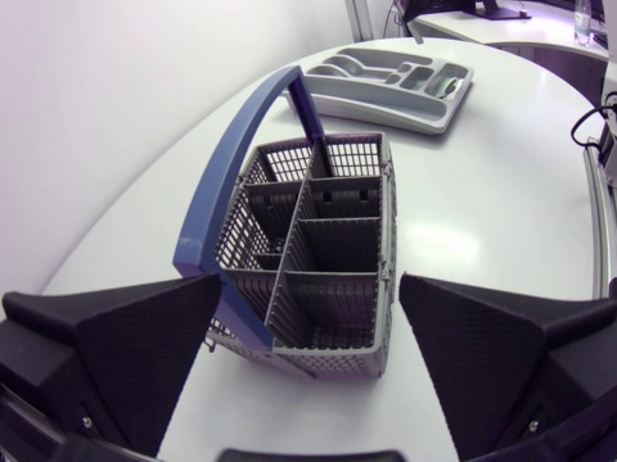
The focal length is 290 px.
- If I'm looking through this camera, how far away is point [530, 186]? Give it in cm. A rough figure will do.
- ~32 centimeters
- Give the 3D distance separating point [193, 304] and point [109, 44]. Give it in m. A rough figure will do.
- ~0.70 meters
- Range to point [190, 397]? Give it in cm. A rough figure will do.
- ~28 centimeters
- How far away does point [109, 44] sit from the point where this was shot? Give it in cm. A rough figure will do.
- ~44 centimeters
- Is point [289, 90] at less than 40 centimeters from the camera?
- yes
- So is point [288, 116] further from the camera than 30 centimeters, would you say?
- yes
